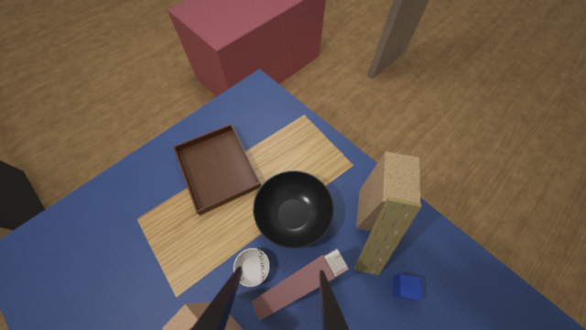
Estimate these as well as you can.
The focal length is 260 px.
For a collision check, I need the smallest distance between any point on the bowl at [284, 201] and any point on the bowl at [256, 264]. About 33 mm.
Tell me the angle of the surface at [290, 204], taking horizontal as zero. About 0°.
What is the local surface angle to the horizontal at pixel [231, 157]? About 0°.
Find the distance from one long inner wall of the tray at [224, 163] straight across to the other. About 168 mm.
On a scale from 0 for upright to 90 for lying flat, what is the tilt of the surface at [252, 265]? About 90°.
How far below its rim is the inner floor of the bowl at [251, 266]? About 30 mm.
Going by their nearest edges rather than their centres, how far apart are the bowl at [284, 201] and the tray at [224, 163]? About 29 mm.
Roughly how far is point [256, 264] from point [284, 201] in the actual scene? About 170 mm.
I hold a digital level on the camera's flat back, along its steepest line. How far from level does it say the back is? About 27°.
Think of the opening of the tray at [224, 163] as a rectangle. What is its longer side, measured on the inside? About 207 mm.
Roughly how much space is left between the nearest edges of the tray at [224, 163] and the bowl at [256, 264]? About 140 mm.
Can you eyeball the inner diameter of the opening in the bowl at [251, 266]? About 77 mm.
